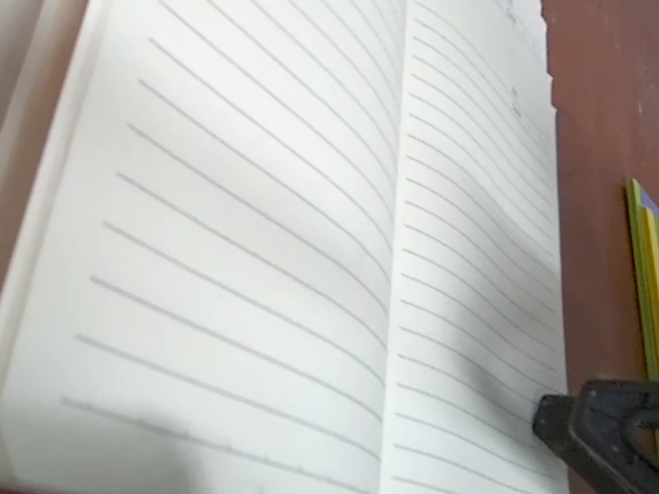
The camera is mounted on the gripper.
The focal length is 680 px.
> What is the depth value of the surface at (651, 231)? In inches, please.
~17.1 inches
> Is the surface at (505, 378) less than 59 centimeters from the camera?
Yes
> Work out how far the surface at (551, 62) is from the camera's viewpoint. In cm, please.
~40.3 centimeters
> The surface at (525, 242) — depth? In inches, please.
~12.3 inches
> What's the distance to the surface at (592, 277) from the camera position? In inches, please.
~14.7 inches
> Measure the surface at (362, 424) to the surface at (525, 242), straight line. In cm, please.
~16.4 centimeters
